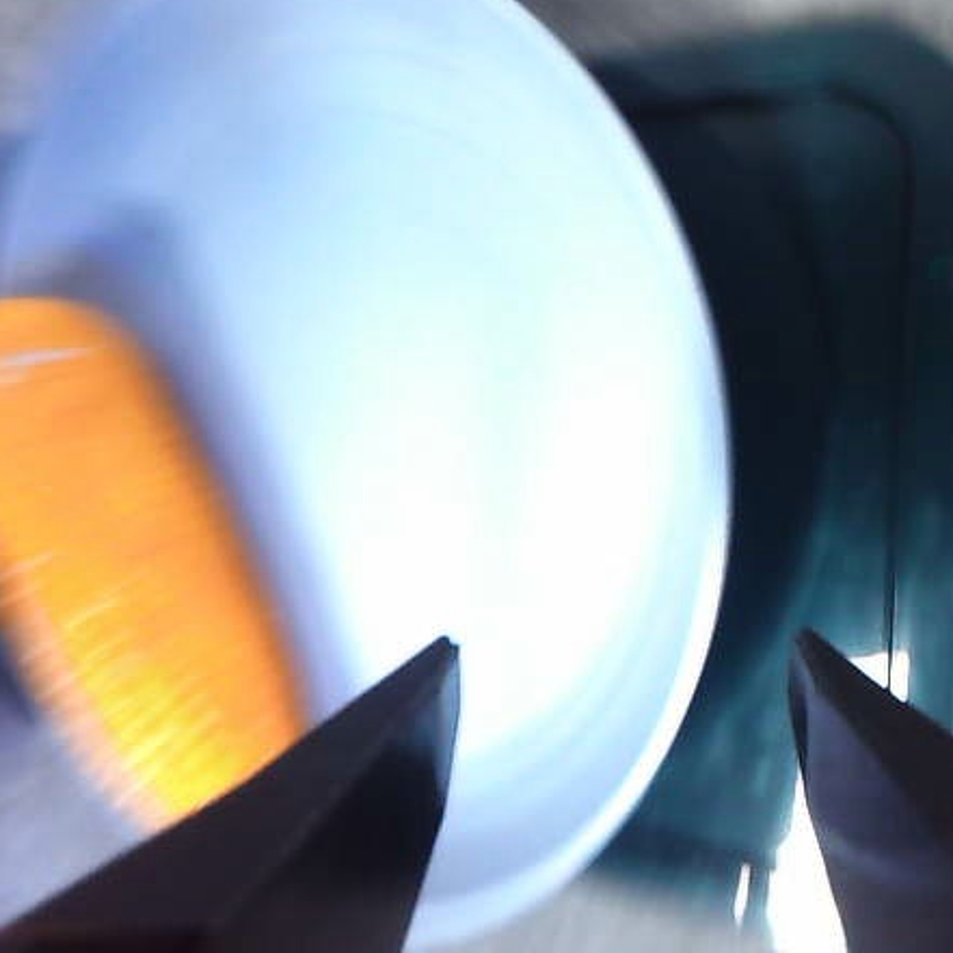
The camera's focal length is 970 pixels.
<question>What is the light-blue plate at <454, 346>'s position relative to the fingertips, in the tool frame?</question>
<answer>Left by 3.5 cm, up by 1.7 cm, forward by 8.6 cm</answer>
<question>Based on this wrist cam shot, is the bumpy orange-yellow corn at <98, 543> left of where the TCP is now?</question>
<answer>Yes</answer>
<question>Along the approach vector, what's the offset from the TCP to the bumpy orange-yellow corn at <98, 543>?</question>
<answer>7.6 cm</answer>
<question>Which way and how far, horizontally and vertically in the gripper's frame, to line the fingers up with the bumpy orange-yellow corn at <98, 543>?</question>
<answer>Left by 10.9 cm, down by 2.2 cm</answer>
